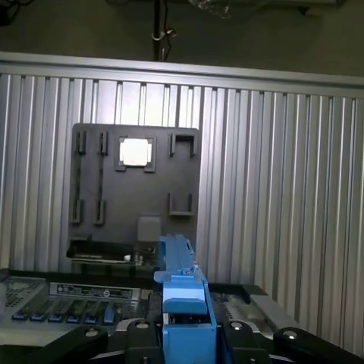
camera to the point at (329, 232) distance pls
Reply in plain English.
The range from the camera to the point at (329, 232) is 51.6 cm.
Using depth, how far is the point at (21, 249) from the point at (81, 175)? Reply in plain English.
The straight-line distance between the point at (21, 249) and the point at (81, 175) is 15.5 cm.
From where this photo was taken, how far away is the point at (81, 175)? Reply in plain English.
In camera coordinates, the point at (81, 175) has a depth of 46.7 cm.
